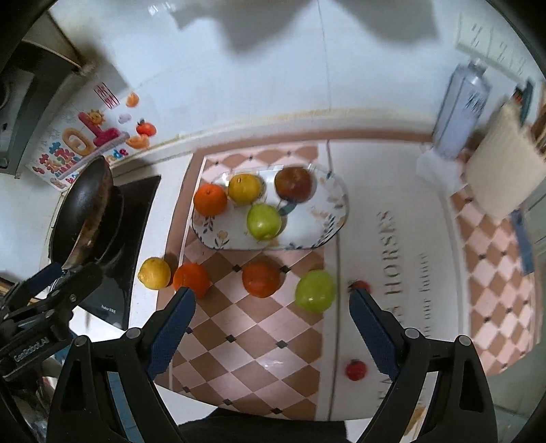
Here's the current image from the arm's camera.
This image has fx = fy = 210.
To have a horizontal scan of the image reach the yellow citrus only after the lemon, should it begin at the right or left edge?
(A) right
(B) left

B

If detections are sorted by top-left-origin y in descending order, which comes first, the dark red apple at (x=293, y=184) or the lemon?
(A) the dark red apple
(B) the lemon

B

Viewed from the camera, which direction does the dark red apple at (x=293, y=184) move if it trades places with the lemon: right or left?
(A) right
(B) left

B

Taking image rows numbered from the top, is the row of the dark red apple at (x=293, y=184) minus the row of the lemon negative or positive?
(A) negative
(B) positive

A

